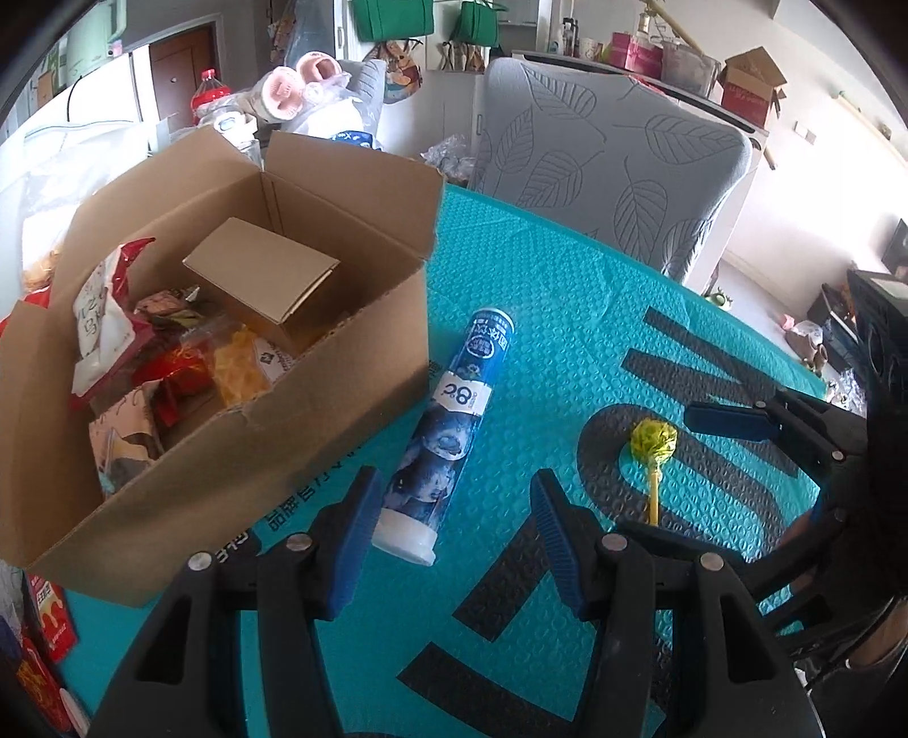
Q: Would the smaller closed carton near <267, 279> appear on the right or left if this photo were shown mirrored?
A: right
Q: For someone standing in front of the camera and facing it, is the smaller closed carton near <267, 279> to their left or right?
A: right
